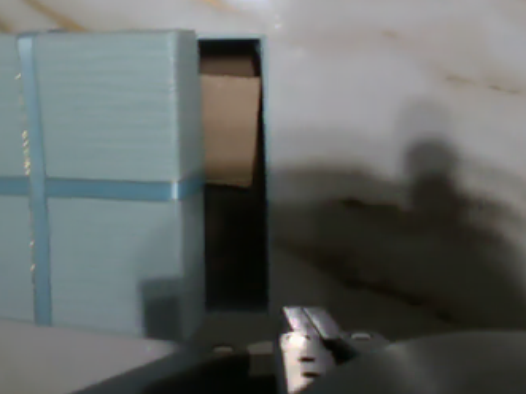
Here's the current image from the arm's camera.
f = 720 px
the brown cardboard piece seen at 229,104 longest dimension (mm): 55
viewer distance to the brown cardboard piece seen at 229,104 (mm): 364
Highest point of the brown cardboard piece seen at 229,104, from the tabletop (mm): 66
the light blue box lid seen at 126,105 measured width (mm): 76
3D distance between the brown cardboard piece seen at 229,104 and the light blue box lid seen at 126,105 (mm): 59
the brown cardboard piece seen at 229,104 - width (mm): 27
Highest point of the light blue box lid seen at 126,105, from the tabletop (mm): 105
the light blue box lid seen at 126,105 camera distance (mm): 332
